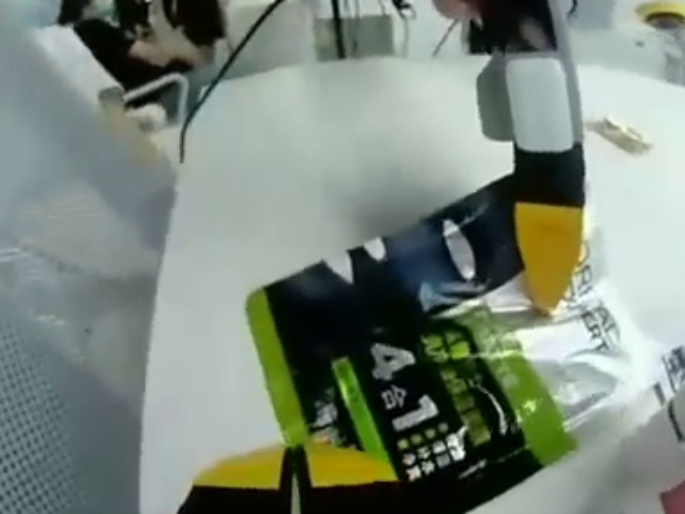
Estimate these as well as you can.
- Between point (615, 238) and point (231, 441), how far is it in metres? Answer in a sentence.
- It's about 0.237 m.
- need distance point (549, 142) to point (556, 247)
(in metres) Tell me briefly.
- Approximately 0.038 m.
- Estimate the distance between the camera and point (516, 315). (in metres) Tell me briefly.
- 0.136 m from the camera.
